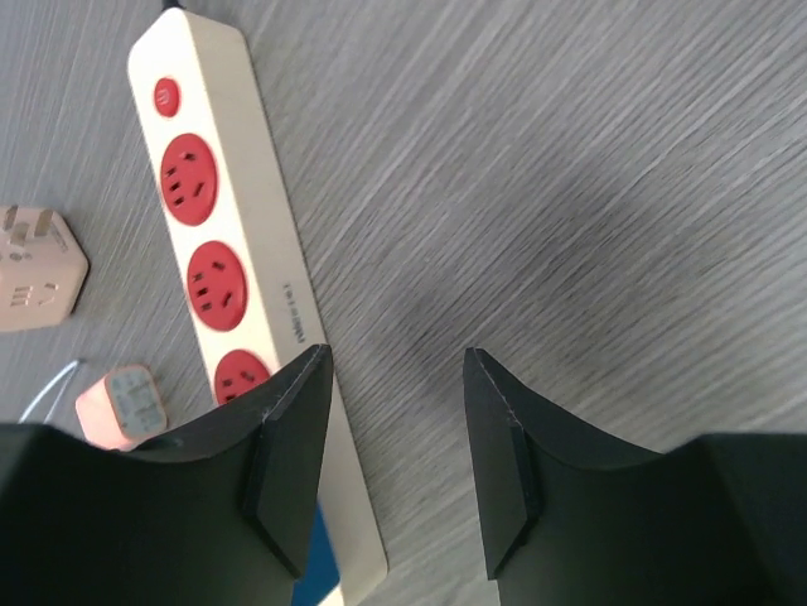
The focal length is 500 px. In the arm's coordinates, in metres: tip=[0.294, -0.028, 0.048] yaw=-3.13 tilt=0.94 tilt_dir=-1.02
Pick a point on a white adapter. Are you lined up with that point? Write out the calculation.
White adapter: at (43, 261)
Where the gripper would land if lowered straight down: (450, 345)
Offset right in the picture ≈ -0.256 m
Offset up in the picture ≈ 0.025 m
Picture right, in the arm's axes = (cos(yaw), sin(yaw)) = (cos(-3.13), sin(-3.13)) = (-1.000, -0.012)
Picture up, in the arm's axes = (-sin(yaw), cos(yaw)) = (0.012, -1.000)
Move = offset right × picture right + offset up × picture up = -0.256 × (-1.000, -0.012) + 0.025 × (0.012, -1.000) = (0.256, -0.022) m
Target = tip + move = (0.294, -0.028) + (0.256, -0.022) = (0.550, -0.050) m
Distance to move = √(0.256² + (-0.022)²) = 0.257 m
Lined up (within 0.02 m)? 0.257 ≥ 0.02, so no
